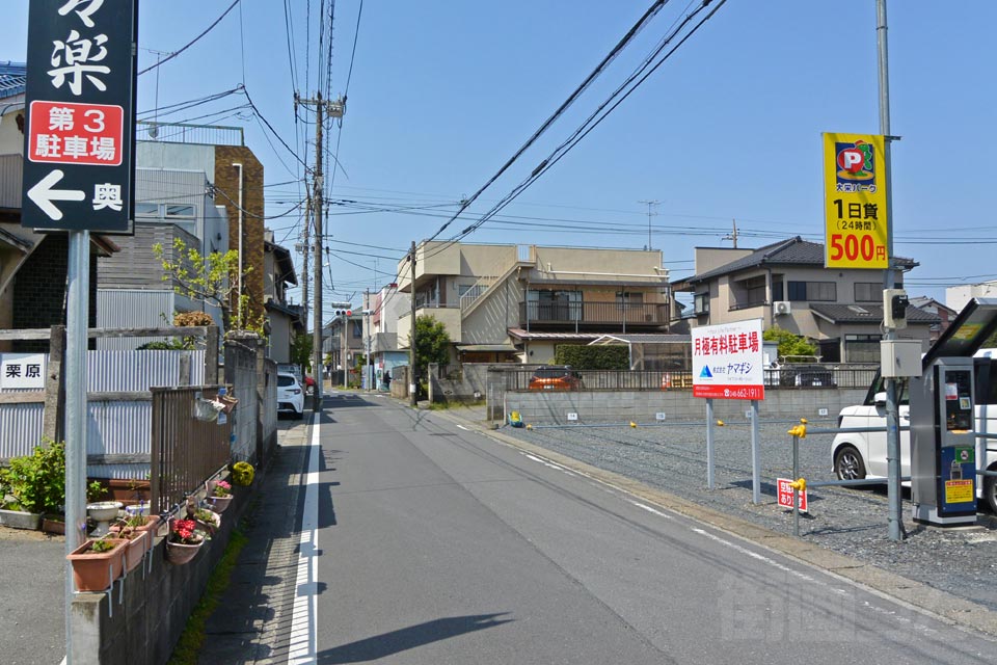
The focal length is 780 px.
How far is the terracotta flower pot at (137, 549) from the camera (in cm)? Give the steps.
Endpoints: (144, 530), (126, 573)
Physical span: about 25.4 cm
Apparent span = sqrt((144 - 126)^2 + (573 - 530)^2) = 47 px
Distance from the camera = focal length * physical span / apparent span = 780 * 25.4 / 47 = 421.5 cm
